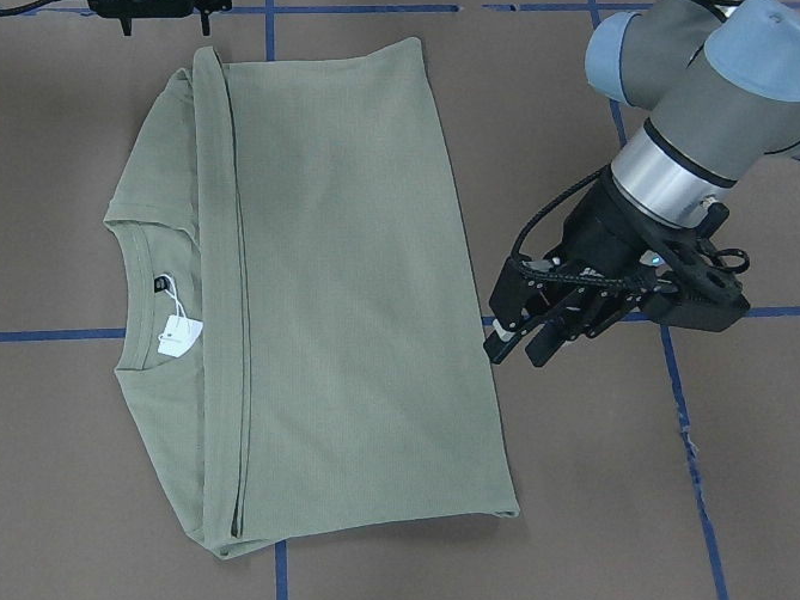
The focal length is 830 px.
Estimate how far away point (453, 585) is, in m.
0.743
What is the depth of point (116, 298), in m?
0.841
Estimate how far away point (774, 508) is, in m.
0.781
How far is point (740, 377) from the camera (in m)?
0.837
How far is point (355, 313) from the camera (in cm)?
83.4
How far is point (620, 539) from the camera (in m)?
0.761
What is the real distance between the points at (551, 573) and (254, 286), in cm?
38.9
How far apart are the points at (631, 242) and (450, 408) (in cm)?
28.1
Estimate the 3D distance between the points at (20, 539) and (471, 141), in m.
0.610
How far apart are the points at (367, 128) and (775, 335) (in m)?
0.478
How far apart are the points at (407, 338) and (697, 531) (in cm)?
32.0
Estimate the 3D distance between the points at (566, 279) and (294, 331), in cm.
29.6
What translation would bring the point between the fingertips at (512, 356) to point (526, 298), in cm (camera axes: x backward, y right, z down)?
7.5, -0.6, -5.7
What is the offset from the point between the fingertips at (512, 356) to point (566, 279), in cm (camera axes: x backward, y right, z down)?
7.6, 2.4, -7.1
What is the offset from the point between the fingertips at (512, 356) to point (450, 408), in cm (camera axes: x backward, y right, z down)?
-9.1, -3.9, 6.4
